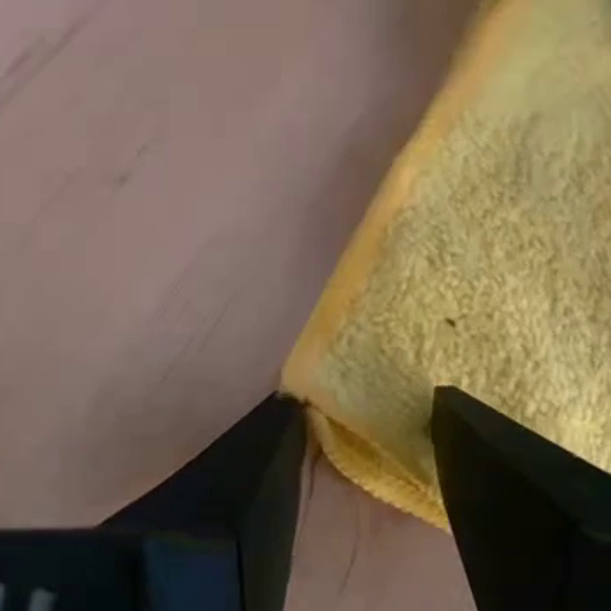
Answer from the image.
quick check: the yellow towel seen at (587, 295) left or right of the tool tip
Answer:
Hmm, right.
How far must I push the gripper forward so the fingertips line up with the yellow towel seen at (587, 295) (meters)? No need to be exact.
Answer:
0.02 m from the fingertips.
